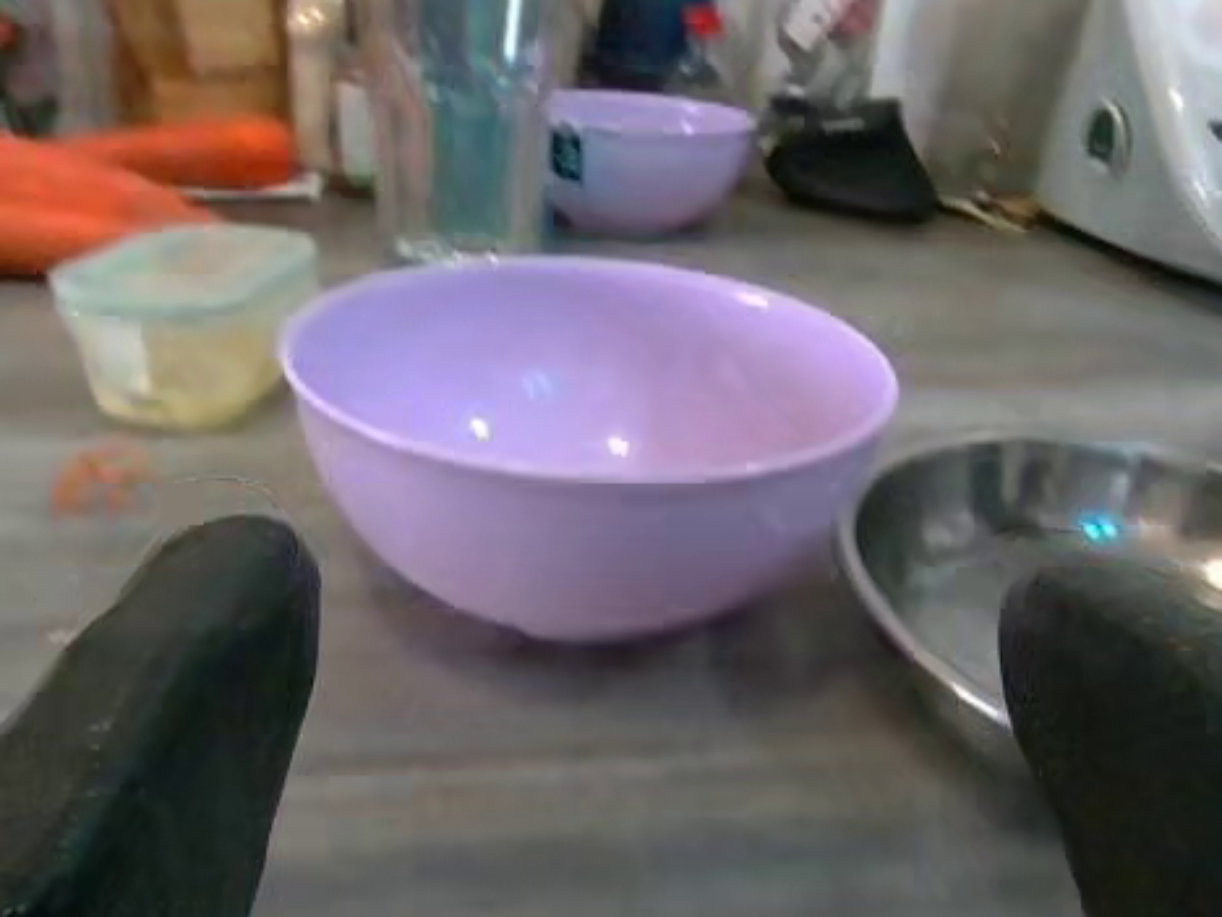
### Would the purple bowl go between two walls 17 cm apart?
yes

